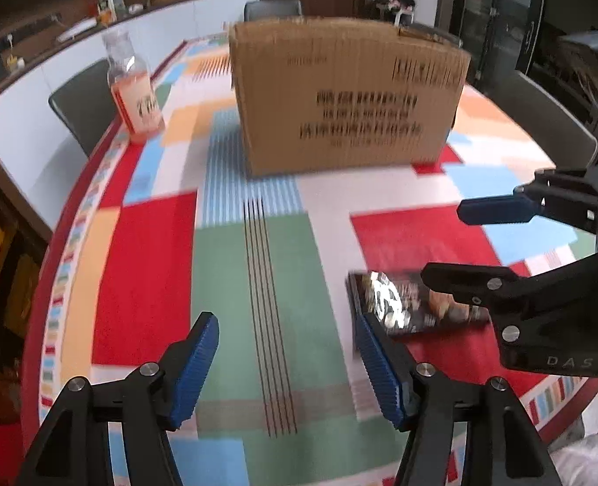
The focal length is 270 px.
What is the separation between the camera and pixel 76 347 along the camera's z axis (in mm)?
165

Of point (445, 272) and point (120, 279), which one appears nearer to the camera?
point (445, 272)

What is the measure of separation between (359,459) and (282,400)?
69mm

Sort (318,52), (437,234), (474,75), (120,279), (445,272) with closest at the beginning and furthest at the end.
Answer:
(445,272) → (318,52) → (120,279) → (437,234) → (474,75)

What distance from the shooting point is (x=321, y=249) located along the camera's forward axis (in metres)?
0.230

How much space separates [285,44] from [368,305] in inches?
8.13

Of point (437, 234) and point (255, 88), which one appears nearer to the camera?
point (255, 88)

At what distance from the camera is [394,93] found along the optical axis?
212mm

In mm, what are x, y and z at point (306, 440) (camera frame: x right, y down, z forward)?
(6, 129, 142)

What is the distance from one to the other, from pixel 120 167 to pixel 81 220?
0.330ft

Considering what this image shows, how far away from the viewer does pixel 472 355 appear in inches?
6.71

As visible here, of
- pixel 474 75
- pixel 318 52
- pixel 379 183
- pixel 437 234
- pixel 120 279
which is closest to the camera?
pixel 318 52

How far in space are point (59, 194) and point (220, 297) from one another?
99.2cm

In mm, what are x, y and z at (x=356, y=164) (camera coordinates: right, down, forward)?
(63, -85, 281)

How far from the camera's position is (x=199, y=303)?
0.200 meters

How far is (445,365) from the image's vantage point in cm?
16.8

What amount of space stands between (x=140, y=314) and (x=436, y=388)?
0.708ft

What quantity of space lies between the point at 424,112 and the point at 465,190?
11.2cm

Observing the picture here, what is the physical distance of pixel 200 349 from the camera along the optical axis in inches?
3.59

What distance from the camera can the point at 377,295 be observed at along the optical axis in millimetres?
187

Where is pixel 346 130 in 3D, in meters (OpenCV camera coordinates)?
(0.047, -0.109, 0.243)

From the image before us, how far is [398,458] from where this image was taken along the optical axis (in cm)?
13.0

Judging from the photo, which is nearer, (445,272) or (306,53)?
(445,272)
